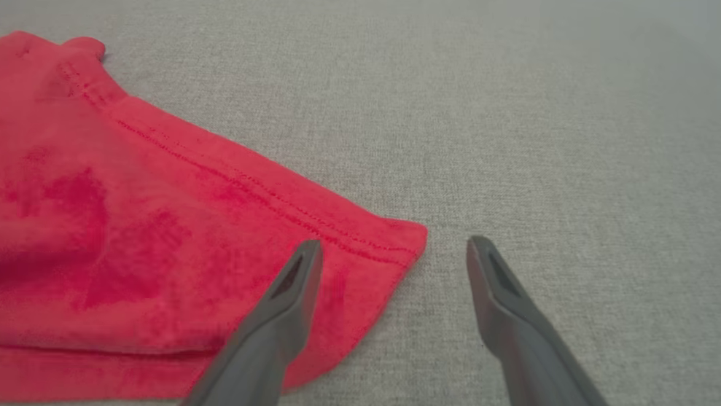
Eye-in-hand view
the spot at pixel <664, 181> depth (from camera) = 16.1 centimeters
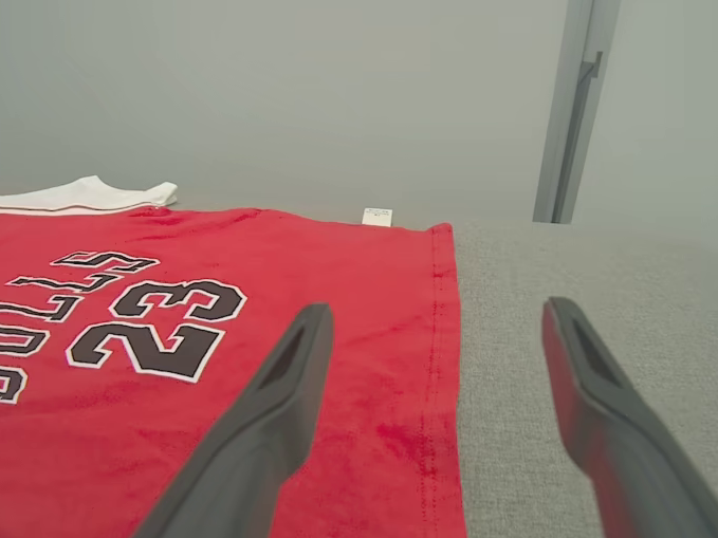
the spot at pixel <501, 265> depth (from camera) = 41.7 centimeters
